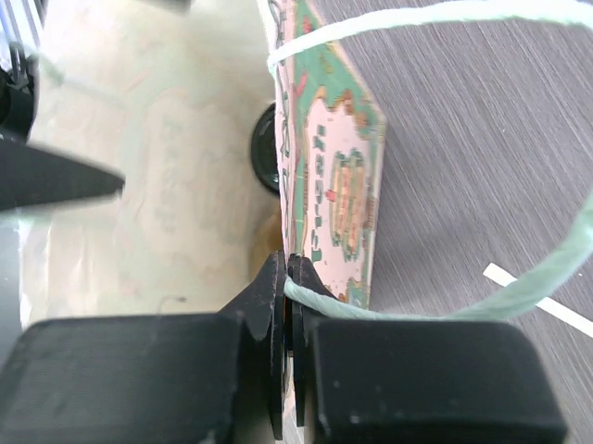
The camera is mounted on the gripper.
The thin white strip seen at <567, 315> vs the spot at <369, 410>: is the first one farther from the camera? yes
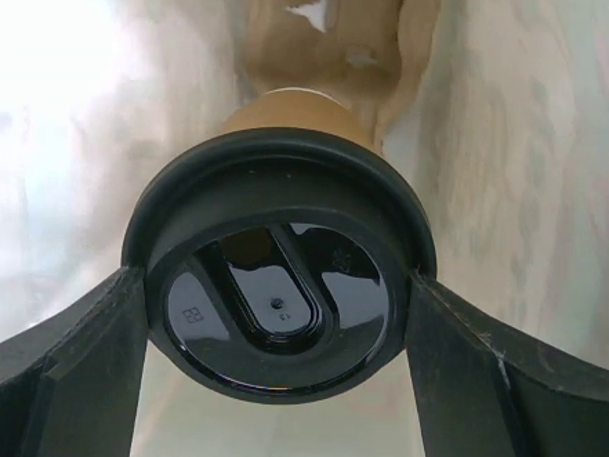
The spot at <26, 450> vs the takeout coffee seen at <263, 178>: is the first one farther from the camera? no
